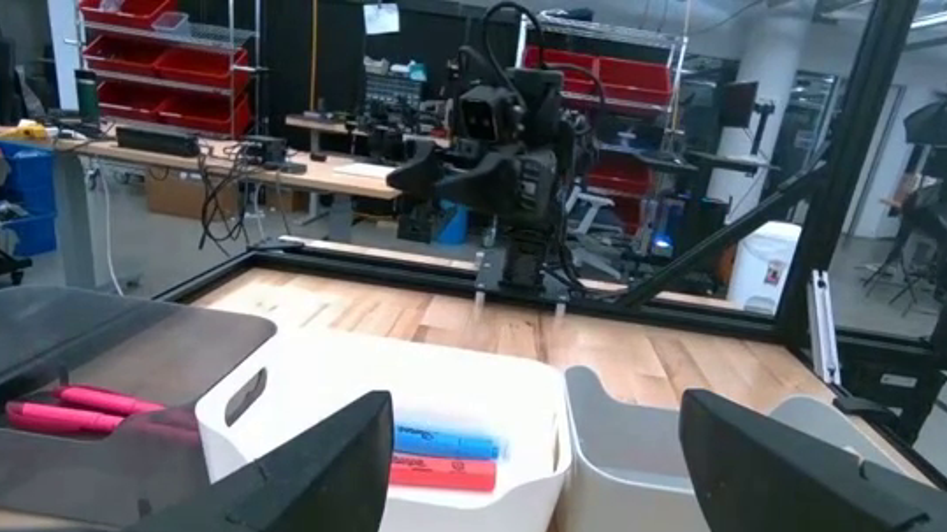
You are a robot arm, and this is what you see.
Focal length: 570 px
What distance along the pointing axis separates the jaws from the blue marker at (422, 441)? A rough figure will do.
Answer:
Around 25 centimetres forward.
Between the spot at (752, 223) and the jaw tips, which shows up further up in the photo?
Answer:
In the photo, the spot at (752, 223) appears further up.
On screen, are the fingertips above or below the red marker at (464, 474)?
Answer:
The fingertips appear above the red marker at (464, 474) in the picture.
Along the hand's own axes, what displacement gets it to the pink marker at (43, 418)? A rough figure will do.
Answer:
Measured from the fingertips in the gripper frame, the pink marker at (43, 418) lies 31 centimetres to the left, 13 centimetres down and 23 centimetres forward.
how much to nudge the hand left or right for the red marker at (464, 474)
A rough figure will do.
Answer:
For the red marker at (464, 474): 3 centimetres to the left.
